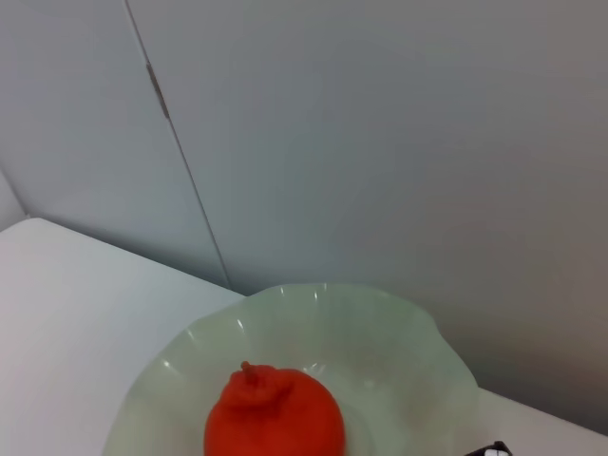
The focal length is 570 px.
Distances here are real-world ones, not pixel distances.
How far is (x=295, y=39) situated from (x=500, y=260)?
183 mm

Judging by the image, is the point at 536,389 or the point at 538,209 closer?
the point at 538,209

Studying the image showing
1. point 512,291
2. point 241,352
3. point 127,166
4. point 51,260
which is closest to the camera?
point 512,291

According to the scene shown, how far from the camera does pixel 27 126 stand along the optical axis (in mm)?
661

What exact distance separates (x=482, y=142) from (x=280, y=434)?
19.7cm

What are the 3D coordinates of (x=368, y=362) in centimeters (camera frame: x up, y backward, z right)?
(-9.2, -39.8, 4.0)

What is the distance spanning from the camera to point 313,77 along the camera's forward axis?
0.360 m

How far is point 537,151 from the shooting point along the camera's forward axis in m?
0.295

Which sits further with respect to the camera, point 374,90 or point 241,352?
point 241,352

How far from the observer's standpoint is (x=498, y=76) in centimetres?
28.6

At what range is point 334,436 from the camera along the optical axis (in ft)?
1.115

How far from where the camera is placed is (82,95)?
54.8cm

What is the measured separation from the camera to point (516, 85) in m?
0.283

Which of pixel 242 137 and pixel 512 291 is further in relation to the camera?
pixel 242 137

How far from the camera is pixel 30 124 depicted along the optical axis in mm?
652

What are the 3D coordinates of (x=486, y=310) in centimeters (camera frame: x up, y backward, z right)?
(-5.3, -38.0, 11.6)

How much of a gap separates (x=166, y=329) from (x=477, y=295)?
0.902ft

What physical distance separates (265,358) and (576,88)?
26.9cm

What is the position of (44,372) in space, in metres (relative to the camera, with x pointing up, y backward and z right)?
(-0.123, -0.498, -0.228)

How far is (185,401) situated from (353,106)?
8.80 inches

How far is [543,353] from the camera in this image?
1.213 ft

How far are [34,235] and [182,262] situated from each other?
9.61 inches

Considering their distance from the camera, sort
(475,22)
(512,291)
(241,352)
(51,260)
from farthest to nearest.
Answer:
(51,260) > (241,352) > (512,291) > (475,22)
